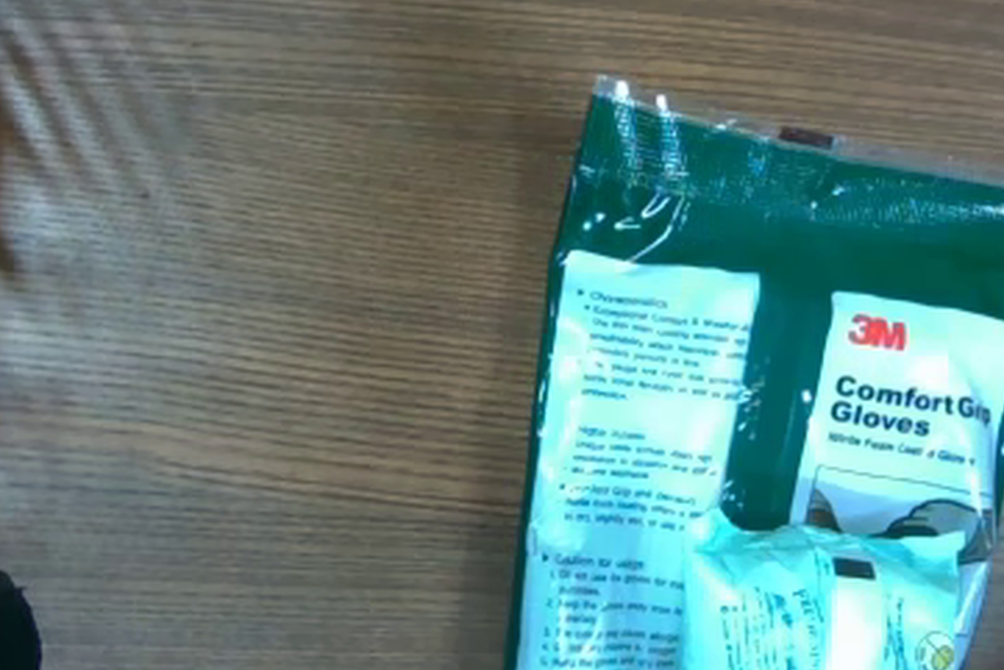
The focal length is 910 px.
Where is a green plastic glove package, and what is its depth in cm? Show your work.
Location: (799, 276)
Opposite edges: (533, 436), (999, 498)
Size in the image = sqrt((999 - 533)^2 + (498 - 436)^2) = 470 px
True size ≈ 12.7 cm
Depth = focal length * true size / size in the image = 910 * 12.7 / 470 = 24.6 cm
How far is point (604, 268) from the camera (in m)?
0.232
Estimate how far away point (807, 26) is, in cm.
25.9
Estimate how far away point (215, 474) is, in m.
0.234
